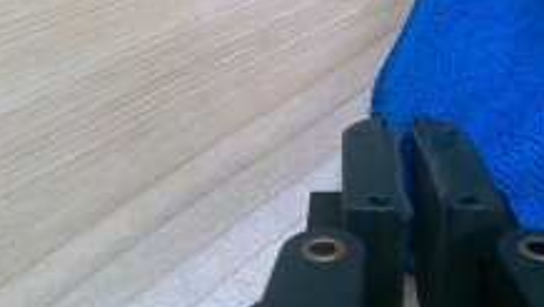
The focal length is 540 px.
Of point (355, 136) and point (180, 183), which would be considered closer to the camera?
point (355, 136)

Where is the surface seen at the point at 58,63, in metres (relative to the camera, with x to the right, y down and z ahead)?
(-0.058, -0.025, 0.156)

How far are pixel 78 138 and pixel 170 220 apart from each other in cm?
3.4

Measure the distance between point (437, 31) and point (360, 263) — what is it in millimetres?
102

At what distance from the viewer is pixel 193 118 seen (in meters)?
0.15

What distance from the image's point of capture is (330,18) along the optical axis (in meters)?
0.16

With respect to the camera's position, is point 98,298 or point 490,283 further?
point 98,298

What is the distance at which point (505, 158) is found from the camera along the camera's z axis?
129 mm

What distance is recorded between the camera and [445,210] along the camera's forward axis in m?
0.07

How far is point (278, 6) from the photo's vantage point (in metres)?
0.17

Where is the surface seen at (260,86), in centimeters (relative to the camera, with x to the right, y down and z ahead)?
(-0.3, -1.9, 15.2)

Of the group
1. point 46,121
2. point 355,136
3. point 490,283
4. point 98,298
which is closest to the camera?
point 490,283

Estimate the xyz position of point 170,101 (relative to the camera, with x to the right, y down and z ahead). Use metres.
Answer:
(-0.027, -0.014, 0.150)

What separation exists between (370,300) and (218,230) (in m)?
0.06

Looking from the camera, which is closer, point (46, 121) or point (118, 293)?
point (118, 293)

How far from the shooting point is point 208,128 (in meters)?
0.15

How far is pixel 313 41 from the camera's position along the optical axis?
0.520 ft

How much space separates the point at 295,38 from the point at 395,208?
0.303ft

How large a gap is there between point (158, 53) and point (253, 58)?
0.088ft

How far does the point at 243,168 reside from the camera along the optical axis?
0.461ft

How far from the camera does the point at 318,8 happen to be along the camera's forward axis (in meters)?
0.16

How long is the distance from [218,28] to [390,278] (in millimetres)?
104

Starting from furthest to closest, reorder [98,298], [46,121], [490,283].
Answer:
[46,121] → [98,298] → [490,283]
